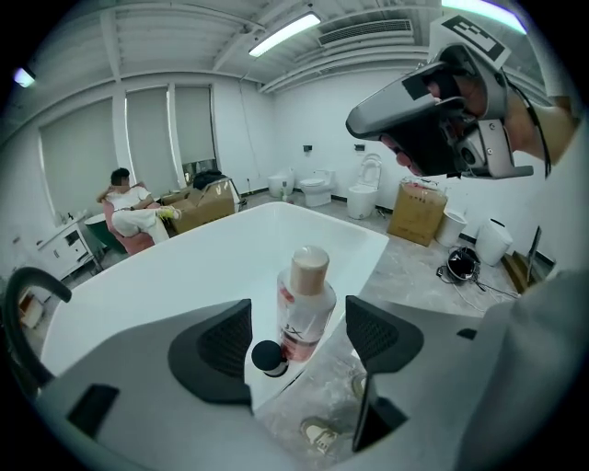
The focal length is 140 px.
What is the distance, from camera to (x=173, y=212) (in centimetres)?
101.7

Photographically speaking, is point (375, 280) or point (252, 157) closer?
point (375, 280)

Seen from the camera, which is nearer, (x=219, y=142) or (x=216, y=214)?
(x=216, y=214)

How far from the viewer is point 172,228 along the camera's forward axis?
4.134ft

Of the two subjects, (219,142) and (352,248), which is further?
(219,142)

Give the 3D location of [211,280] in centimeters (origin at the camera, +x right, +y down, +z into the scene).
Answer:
(-49.0, 26.8, 70.8)

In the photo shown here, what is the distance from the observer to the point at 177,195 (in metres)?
1.607

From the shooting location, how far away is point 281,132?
2900mm

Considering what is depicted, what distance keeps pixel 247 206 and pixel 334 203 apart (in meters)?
1.710

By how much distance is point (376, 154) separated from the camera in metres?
1.791

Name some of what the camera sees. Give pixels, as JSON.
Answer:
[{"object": "bottle", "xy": [305, 309]}]

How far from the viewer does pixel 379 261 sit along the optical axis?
1211mm

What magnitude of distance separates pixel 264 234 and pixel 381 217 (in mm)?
1976

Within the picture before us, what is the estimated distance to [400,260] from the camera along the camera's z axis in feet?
3.884

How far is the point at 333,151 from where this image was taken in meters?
2.384

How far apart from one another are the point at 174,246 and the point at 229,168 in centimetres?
265.7

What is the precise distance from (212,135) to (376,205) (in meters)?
3.455

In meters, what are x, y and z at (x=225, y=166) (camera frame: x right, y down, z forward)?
(-1.482, -1.422, 2.546)
